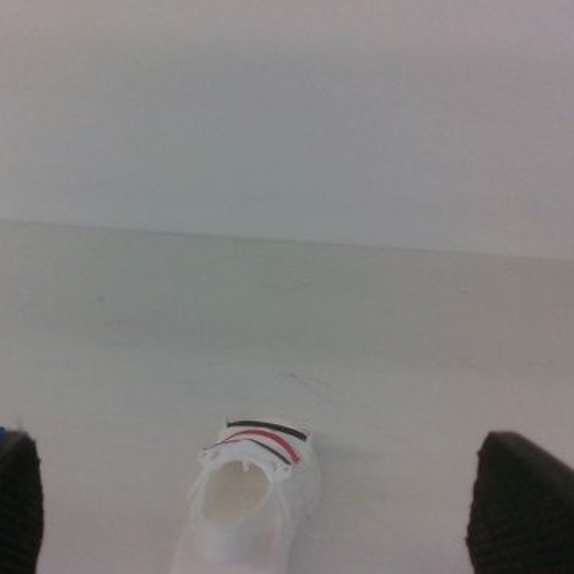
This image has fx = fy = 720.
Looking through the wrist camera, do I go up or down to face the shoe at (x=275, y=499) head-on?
down
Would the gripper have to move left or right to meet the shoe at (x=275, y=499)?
right
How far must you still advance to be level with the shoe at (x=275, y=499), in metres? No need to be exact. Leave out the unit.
0.15
